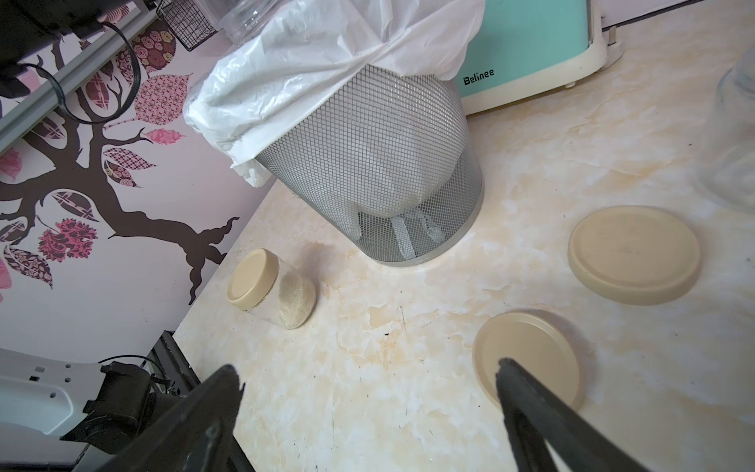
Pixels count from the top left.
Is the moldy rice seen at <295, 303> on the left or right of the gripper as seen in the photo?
left
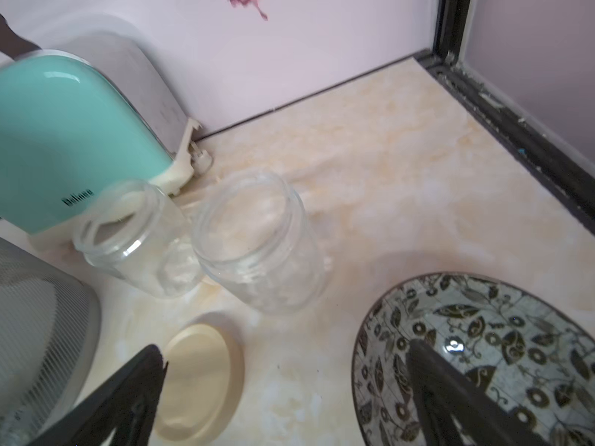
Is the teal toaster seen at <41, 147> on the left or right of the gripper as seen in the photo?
left
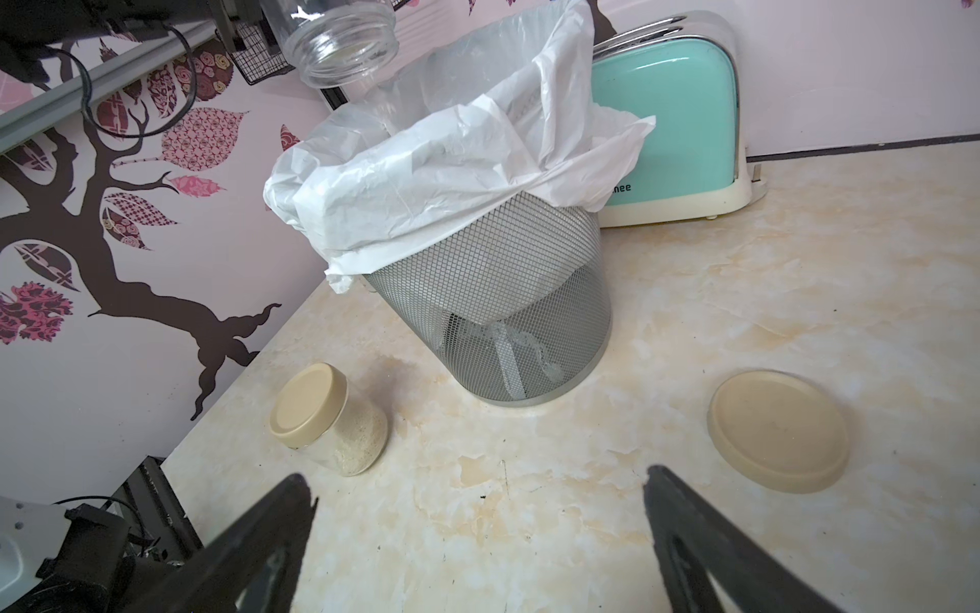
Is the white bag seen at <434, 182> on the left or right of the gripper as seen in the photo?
left
